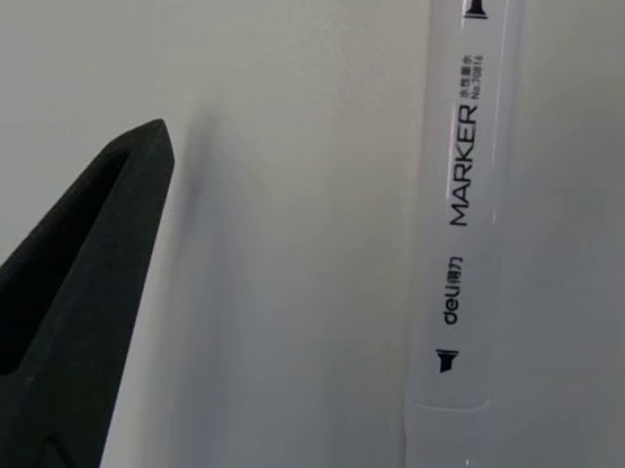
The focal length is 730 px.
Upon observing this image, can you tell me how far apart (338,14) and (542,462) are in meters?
0.099

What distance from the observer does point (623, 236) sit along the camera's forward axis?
0.135 meters

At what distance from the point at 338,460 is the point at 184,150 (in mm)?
72

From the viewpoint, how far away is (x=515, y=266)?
0.459 feet

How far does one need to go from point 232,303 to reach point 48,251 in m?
0.061

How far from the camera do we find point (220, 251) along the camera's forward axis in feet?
0.497

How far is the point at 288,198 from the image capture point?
146mm

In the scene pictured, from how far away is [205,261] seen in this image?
0.153 metres

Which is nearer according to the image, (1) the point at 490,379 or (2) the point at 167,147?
(2) the point at 167,147

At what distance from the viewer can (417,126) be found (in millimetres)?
138

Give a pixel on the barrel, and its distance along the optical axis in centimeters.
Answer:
[465, 214], 12.5 centimeters

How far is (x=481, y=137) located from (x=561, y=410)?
0.198ft

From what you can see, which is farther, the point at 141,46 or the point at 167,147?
the point at 141,46

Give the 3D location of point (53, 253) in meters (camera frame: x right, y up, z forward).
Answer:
(-0.032, -0.002, 0.096)

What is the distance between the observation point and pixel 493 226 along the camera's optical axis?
0.127m

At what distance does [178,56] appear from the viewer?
145mm

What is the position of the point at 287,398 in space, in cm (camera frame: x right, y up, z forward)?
(-0.5, -3.4, 15.5)
